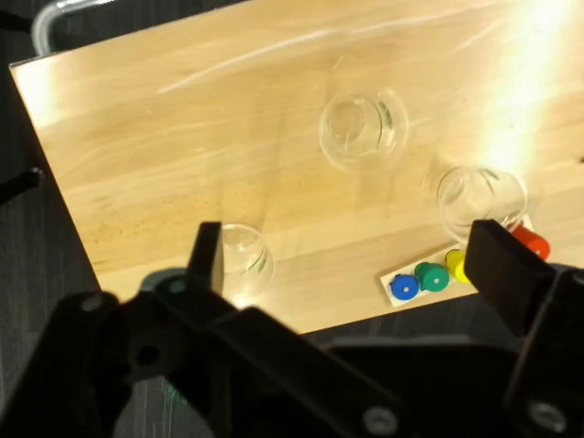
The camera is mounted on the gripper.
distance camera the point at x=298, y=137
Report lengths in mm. 574 mm
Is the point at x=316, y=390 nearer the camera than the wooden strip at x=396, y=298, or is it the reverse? the point at x=316, y=390
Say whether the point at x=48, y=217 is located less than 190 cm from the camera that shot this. yep
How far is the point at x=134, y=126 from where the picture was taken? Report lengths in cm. 55.9 cm
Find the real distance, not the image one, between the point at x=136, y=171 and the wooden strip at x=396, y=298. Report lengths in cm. 39.6 cm
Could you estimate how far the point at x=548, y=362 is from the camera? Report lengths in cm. 8.4 cm
